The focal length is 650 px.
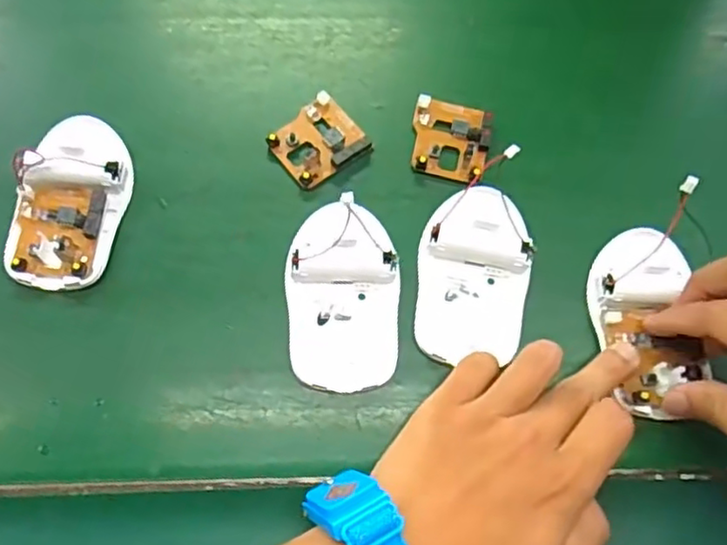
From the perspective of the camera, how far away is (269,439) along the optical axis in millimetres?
312

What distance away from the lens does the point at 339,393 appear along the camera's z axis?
12.57 inches

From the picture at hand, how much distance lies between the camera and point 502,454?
0.895 feet

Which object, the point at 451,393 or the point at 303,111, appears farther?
the point at 303,111

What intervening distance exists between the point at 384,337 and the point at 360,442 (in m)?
0.05

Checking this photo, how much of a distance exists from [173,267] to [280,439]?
10.6cm

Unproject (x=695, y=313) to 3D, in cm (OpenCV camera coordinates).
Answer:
(15.1, 1.9, 30.4)

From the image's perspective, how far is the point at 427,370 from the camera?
328mm

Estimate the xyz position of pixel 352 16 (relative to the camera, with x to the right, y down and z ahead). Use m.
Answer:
(-0.007, -0.164, 0.416)

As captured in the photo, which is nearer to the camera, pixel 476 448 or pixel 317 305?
pixel 476 448

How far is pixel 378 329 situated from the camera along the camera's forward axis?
0.33 m

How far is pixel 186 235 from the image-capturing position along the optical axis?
34.6 cm

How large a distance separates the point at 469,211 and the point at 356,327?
0.09 metres

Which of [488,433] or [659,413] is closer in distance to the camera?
[488,433]

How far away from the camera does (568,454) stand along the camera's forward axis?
27.3 centimetres

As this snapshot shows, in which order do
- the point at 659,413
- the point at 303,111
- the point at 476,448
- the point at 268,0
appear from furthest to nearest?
the point at 268,0
the point at 303,111
the point at 659,413
the point at 476,448

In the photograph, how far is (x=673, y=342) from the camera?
34.2 centimetres

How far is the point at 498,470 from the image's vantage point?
0.884ft

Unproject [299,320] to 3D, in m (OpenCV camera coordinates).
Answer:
(-0.033, 0.025, 0.330)

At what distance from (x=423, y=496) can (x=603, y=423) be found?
0.08m

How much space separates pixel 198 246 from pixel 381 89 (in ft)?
0.49

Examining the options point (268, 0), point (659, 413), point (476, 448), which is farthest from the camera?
point (268, 0)

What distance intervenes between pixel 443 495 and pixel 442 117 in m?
0.22
